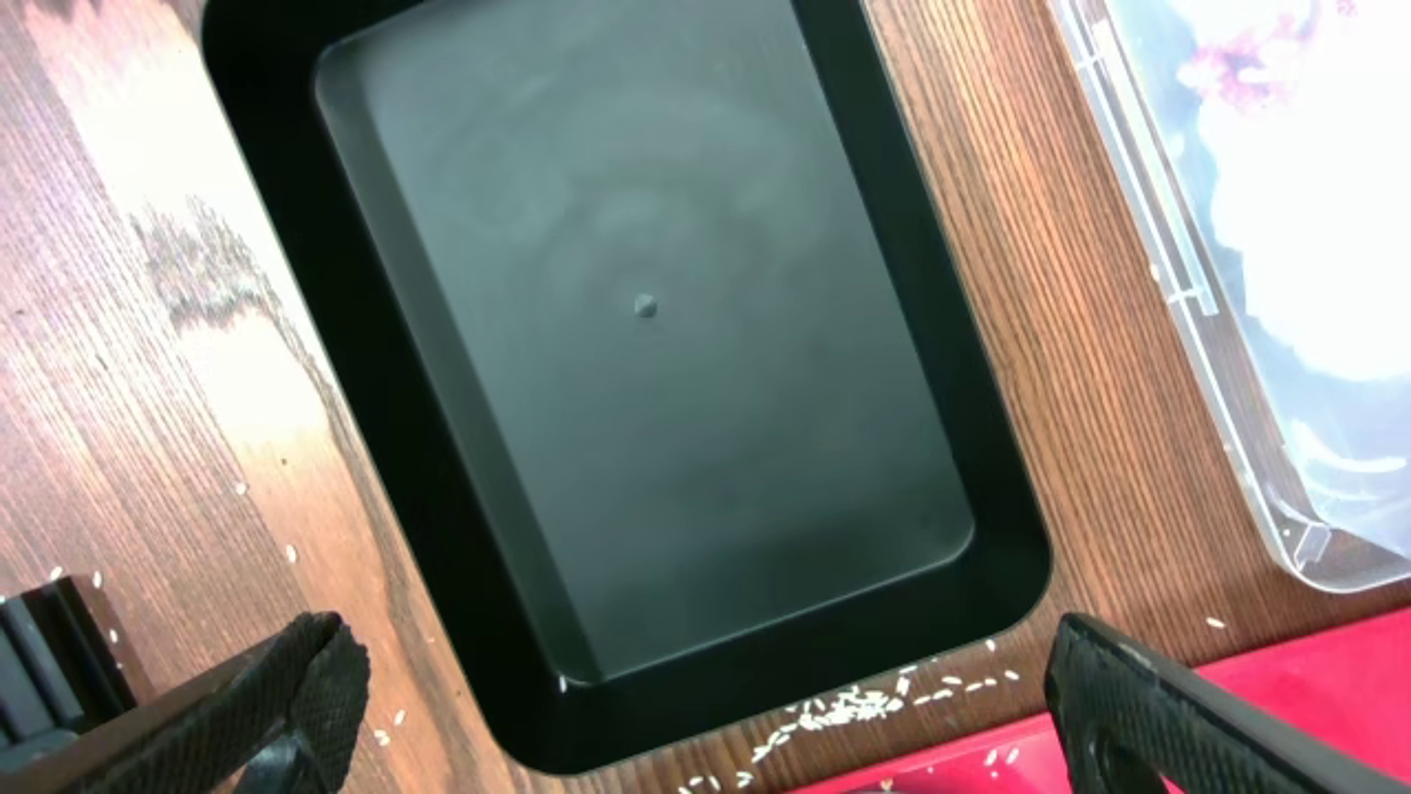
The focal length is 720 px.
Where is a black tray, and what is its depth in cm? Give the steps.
Position in the image: (596, 188)
Opposite edges: (354, 406), (930, 201)
Span in pixels = sqrt((930 - 354)^2 + (406 - 201)^2) = 611 px
Real span ≈ 19.3 cm
Depth = focal length * real span / span in pixels = 720 * 19.3 / 611 = 22.7 cm
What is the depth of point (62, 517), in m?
0.28
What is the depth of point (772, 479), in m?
0.26
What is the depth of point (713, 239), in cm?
25.2
